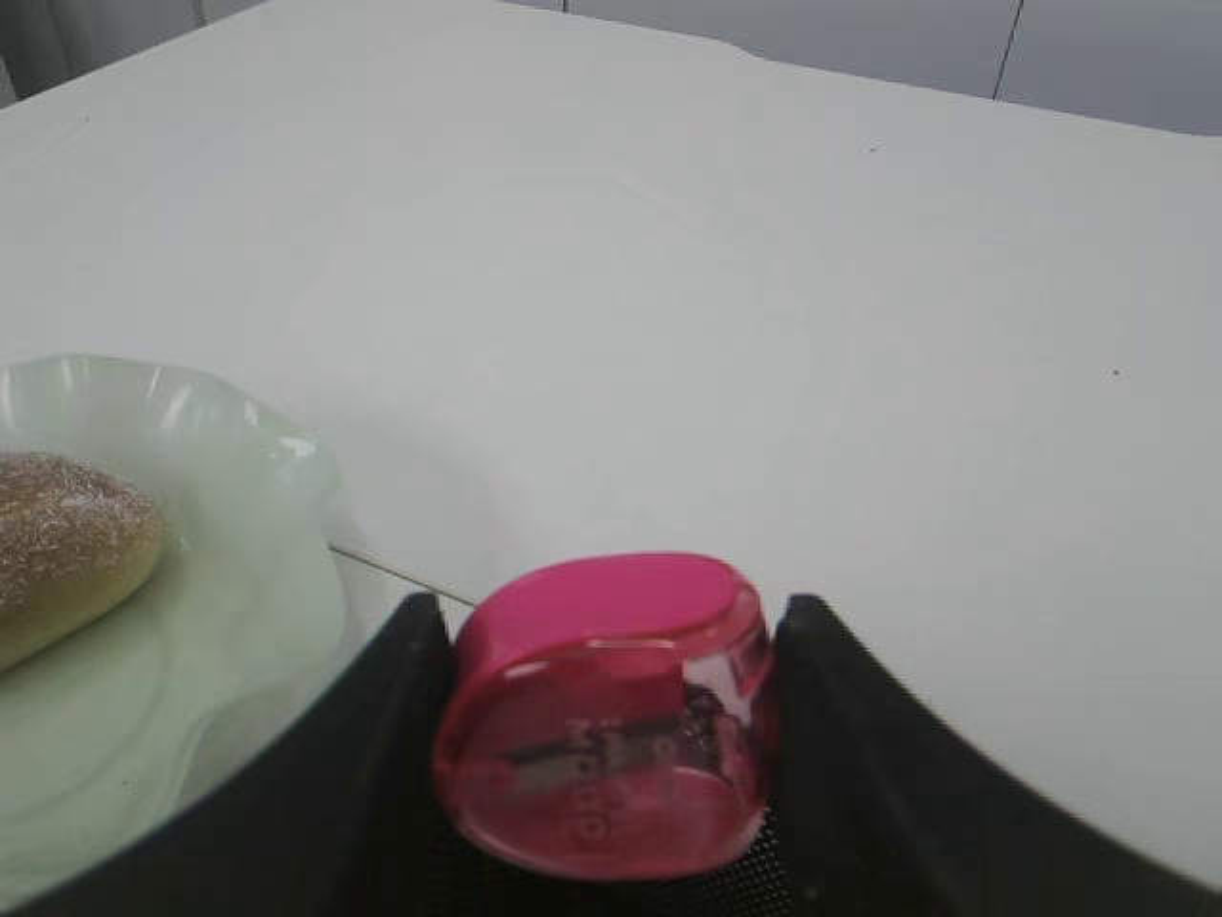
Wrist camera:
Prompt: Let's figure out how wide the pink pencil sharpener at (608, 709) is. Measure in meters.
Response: My estimate is 0.036 meters.

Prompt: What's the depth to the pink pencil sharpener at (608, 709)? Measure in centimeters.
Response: Close to 10.2 centimeters.

